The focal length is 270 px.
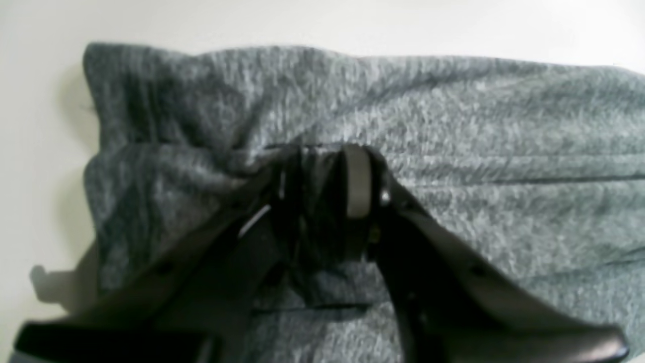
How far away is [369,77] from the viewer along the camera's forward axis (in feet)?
0.360

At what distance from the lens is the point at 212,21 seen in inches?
4.47

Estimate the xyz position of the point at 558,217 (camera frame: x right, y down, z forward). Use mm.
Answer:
(105, 15, 123)

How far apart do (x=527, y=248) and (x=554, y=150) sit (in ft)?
0.152

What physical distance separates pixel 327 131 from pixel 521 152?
88 millimetres

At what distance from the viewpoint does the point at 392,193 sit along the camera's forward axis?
0.087m

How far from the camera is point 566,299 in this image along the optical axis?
0.409 ft

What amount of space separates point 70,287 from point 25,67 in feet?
0.294

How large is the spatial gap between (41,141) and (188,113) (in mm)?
61

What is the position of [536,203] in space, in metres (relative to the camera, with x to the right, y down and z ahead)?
(0.094, 0.009, 0.122)

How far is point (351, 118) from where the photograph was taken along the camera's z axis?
11.4cm

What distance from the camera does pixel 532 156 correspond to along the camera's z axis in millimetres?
122

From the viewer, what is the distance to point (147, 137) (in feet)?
0.350

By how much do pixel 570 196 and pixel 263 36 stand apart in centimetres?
15.5

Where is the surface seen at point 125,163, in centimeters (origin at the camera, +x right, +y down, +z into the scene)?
(-7.7, -0.8, 10.3)

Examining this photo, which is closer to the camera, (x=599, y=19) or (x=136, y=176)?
(x=136, y=176)

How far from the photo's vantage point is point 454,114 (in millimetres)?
119

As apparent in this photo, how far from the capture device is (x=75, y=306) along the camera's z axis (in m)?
0.110

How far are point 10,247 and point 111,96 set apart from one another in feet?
0.239
